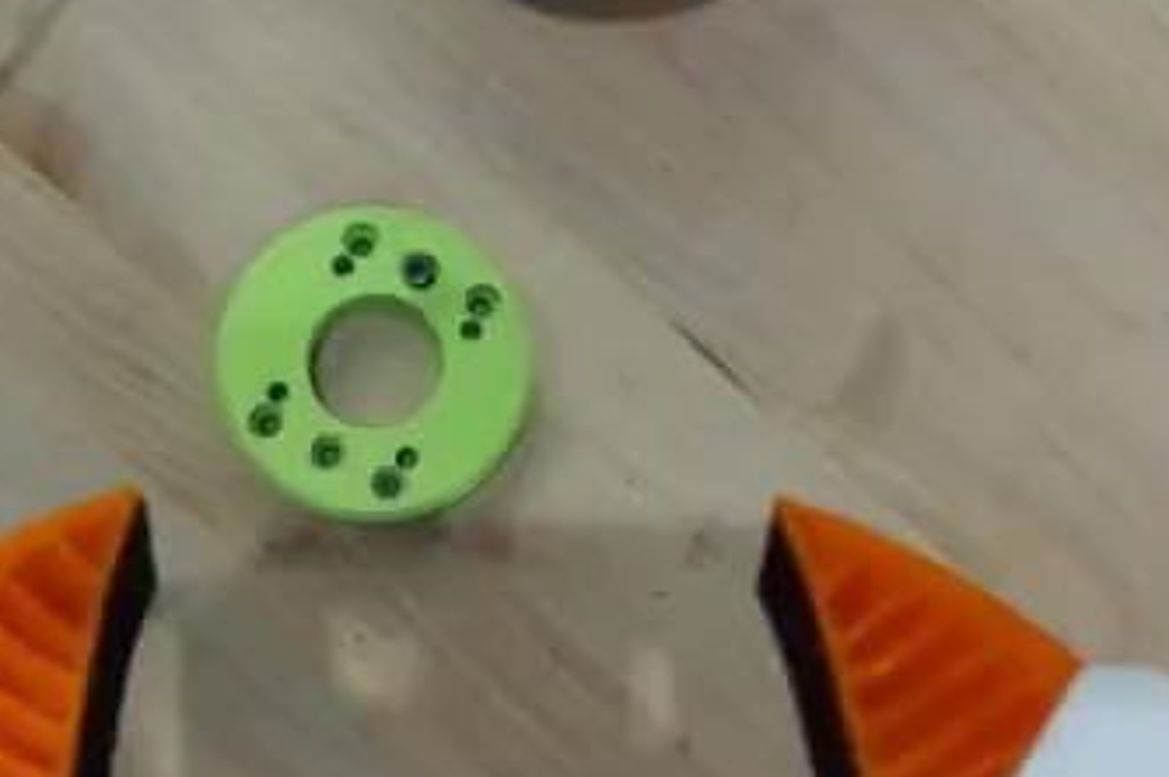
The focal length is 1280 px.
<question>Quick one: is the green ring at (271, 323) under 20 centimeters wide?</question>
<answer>Yes</answer>
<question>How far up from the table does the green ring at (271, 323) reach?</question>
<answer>Its top is 2.1 centimeters up.</answer>
